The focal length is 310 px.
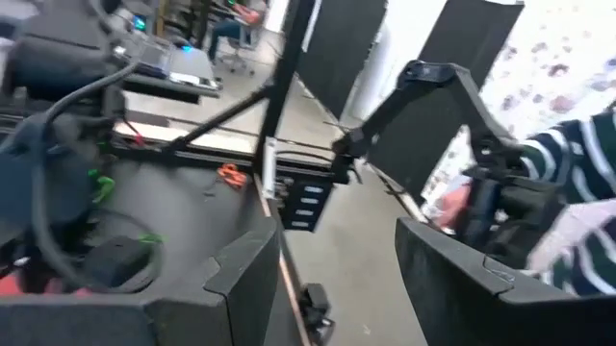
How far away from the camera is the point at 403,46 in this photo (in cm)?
371.7

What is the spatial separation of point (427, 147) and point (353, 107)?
1.834 meters

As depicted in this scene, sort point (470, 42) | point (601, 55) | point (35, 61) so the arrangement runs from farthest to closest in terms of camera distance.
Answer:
point (470, 42)
point (601, 55)
point (35, 61)

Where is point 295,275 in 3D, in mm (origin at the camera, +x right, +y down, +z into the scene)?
(-28, 176, 553)

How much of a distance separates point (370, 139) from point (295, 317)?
19.39 inches

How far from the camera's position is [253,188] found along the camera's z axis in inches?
29.06

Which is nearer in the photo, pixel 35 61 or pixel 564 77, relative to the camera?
pixel 35 61

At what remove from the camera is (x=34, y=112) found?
0.823 feet

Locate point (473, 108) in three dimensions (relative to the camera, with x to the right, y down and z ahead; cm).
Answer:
(26.3, -11.0, 50.2)

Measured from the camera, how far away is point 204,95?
1.039 m

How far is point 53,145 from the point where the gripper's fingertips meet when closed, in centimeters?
22.8

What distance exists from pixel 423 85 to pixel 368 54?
3314 millimetres

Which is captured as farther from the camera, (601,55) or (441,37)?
(441,37)

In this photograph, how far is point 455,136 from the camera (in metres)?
2.329

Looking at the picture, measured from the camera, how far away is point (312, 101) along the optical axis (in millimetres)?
4579

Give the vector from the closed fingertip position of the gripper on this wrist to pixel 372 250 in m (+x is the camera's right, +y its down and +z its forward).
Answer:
(0.415, 0.488, 2.017)

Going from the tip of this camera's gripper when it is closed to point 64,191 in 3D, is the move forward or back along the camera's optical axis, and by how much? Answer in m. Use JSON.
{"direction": "forward", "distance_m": 0.127}

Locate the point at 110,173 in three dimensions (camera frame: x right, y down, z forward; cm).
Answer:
(-39.8, -0.5, 61.4)

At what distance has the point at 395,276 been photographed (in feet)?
6.476

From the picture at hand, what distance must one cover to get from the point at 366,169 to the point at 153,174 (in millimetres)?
2790

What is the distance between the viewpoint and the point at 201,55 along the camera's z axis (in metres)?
1.357

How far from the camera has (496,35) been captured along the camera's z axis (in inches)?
85.56

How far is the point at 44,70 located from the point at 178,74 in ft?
2.808

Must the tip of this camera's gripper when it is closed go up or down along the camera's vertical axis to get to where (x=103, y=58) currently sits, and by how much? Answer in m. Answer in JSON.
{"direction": "up", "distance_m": 0.127}

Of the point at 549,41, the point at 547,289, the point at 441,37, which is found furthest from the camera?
the point at 441,37

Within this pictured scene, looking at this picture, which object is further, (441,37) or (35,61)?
(441,37)

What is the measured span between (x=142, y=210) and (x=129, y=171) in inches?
5.11
